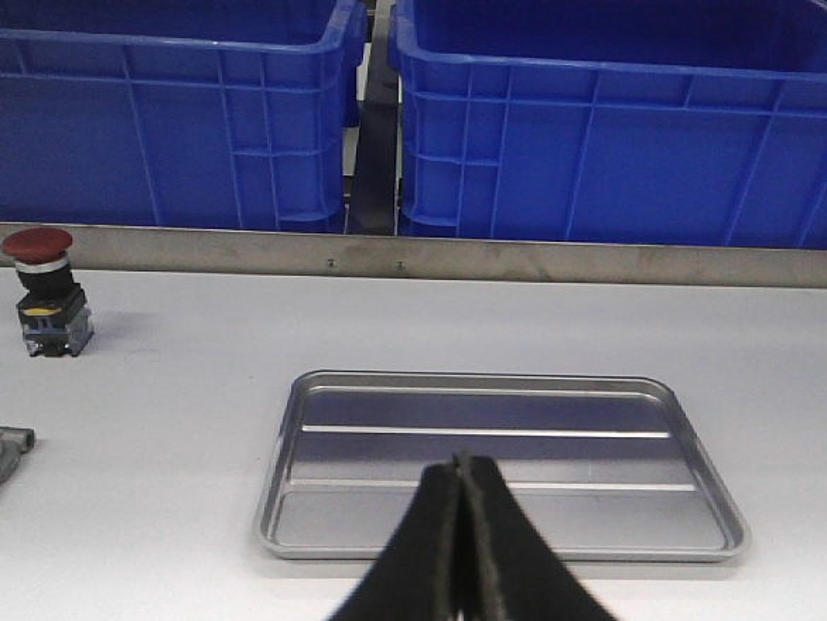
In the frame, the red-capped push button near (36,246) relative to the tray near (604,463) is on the left.
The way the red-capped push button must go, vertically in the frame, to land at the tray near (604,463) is down.
